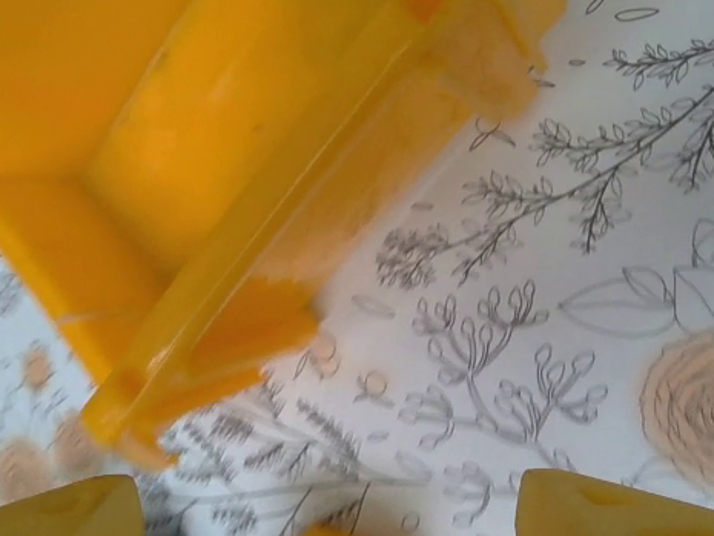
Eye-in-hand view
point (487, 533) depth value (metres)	0.167
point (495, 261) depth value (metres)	0.164
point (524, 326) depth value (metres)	0.161
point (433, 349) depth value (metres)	0.171
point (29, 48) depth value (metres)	0.170
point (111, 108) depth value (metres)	0.208
